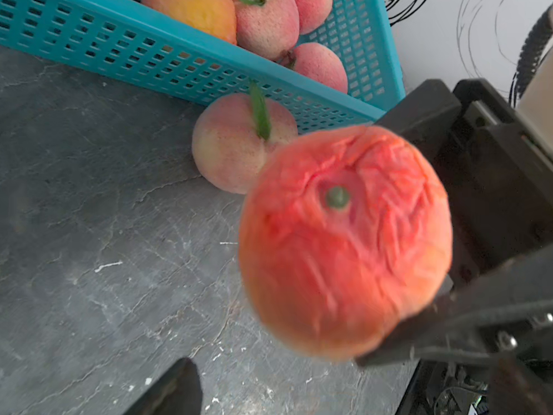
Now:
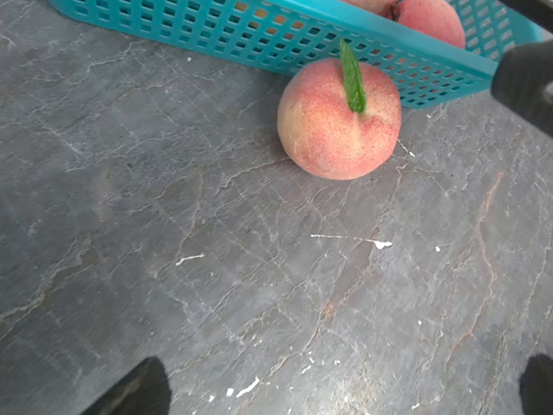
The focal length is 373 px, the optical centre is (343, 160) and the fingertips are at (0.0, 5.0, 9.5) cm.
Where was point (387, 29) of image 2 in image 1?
[287, 76]
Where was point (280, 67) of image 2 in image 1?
[193, 96]
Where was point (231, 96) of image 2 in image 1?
[146, 120]
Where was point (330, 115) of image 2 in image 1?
[241, 140]
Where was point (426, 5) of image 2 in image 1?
[316, 53]
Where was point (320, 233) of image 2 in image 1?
[228, 240]
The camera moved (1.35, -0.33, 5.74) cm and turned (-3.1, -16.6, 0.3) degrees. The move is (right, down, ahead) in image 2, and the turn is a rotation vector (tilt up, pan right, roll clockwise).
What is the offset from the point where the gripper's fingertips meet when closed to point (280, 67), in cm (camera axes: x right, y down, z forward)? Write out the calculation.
Same point in image 1: (193, 96)
Lens distortion: small
Without the rotation = (193, 96) rotated by (3.1, 16.6, -0.3) degrees = (307, 81)
Parallax in x = 307 - 280 = 27 px
Pixels from centre = 307 - 343 = -36 px
Depth = (focal length * move right - pixels from centre * move ahead) / parallax = (373 * 1.35 - (-36) * 5.74) / 27 = (503.55 - (-206.64)) / 27 = 710.19 / 27 = 26.3 cm
Right of the camera ~ -4.5 cm
Down from the camera ~ -6.2 cm
Offset = (right, down, depth) - fingertips = (-4.5, -6.2, 26.3) - (0.0, 5.0, 9.5) = (-4.5, -11.2, 16.8) cm
Is that point where the fingertips would close? no
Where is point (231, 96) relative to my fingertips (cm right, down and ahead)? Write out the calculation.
Same point in image 1: (146, 120)
Lens distortion: small
Without the rotation = (146, 120) rotated by (3.1, 16.6, -0.3) degrees = (268, 105)
Parallax in x = 268 - 231 = 37 px
Pixels from centre = 268 - 343 = -75 px
Depth = (focal length * move right - pixels from centre * move ahead) / parallax = (373 * 1.35 - (-75) * 5.74) / 37 = (503.55 - (-430.5)) / 37 = 934.05 / 37 = 25.2 cm
Right of the camera ~ -7.5 cm
Down from the camera ~ -4.0 cm
Offset = (right, down, depth) - fingertips = (-7.5, -4.0, 25.2) - (0.0, 5.0, 9.5) = (-7.5, -9.0, 15.7) cm
Is that point where the fingertips would close? no
